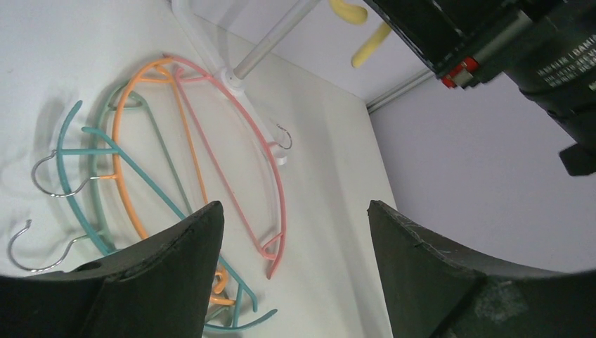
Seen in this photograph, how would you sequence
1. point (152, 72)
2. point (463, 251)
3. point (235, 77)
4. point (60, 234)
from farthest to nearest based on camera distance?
1. point (235, 77)
2. point (152, 72)
3. point (60, 234)
4. point (463, 251)

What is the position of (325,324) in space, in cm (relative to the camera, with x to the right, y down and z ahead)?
(4.7, 28.0, 54.4)

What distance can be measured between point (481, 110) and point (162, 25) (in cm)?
80.8

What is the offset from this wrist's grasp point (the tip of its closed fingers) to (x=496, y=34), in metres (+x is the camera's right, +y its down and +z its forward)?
(0.105, -0.089, 0.008)

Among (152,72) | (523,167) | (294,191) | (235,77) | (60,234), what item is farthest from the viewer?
(523,167)

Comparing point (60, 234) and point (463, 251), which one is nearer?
point (463, 251)

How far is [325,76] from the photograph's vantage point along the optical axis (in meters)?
0.882

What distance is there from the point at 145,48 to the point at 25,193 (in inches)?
11.47

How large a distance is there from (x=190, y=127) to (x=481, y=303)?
50.1cm

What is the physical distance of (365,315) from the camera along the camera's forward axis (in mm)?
629

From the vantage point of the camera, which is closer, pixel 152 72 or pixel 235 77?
pixel 152 72

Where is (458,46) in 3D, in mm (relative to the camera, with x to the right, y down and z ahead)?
(93, -72, 174)

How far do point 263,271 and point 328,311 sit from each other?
0.162m

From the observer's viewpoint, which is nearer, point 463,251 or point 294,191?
point 463,251

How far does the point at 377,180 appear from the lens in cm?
88.6

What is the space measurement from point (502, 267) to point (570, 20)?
143 millimetres

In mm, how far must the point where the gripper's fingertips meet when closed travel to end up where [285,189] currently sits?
453

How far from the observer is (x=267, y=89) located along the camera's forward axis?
68.3 cm

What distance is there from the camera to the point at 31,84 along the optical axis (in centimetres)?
36.4

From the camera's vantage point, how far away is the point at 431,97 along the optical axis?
3.047 ft

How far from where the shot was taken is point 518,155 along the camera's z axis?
754 millimetres

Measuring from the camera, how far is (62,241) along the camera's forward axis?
1.074 feet

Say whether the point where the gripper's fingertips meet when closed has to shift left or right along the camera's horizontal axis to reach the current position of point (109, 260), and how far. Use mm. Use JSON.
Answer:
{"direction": "left", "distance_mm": 49}

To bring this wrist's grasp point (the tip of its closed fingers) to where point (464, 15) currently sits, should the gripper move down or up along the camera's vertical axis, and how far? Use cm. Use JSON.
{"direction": "up", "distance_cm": 10.5}

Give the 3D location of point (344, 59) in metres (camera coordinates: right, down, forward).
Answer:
(0.124, -0.302, 0.828)

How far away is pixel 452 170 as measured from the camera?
2.817 feet

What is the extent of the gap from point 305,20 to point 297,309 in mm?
600
